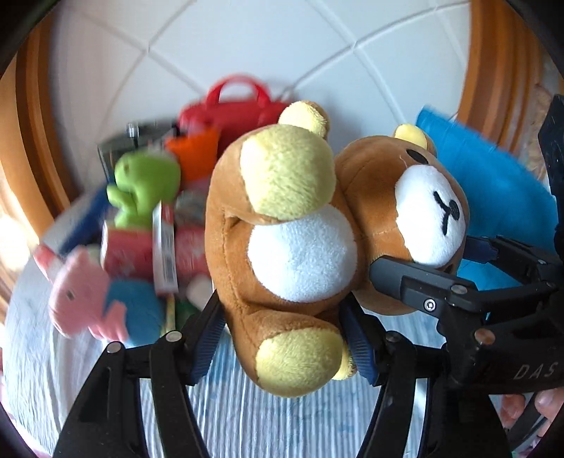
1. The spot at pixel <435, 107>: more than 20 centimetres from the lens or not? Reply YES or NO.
YES
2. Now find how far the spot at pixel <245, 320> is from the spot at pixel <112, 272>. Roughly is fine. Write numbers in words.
twenty-eight centimetres
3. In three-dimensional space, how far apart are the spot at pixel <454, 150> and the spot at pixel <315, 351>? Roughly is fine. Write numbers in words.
forty-one centimetres
